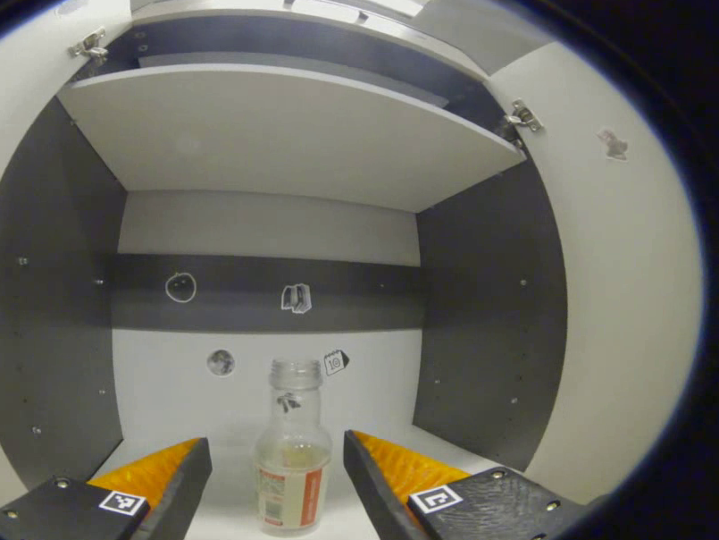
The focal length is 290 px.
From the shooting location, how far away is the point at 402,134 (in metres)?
0.288

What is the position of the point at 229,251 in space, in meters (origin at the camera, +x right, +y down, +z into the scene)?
(-0.181, -0.032, 0.372)

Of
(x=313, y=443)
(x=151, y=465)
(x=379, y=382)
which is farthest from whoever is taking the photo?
(x=379, y=382)

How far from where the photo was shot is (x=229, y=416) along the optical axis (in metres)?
0.333

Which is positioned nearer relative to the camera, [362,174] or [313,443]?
[313,443]

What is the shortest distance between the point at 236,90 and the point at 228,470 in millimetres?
505

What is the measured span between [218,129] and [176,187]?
165 mm

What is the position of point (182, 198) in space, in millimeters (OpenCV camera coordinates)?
(-252, -128, 352)

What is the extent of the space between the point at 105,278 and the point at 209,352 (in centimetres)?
18.9

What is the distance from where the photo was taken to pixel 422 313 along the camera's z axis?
1.658 ft

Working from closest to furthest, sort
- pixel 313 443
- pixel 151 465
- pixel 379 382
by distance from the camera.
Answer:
pixel 151 465
pixel 313 443
pixel 379 382

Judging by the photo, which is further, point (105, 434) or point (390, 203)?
point (390, 203)

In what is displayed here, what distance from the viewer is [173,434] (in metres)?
0.288

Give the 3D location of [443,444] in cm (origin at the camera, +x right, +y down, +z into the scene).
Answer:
(16.6, 31.4, 38.1)

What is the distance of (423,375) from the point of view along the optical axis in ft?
1.571

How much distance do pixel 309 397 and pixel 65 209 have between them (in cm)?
30.0

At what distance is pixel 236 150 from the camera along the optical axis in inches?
11.32

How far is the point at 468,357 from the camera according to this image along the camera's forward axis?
394mm

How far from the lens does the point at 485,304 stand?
1.251 feet

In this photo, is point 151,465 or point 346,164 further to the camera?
point 346,164

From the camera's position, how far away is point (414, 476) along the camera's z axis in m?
0.092

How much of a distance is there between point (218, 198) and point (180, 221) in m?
0.069

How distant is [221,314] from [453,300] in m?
0.352
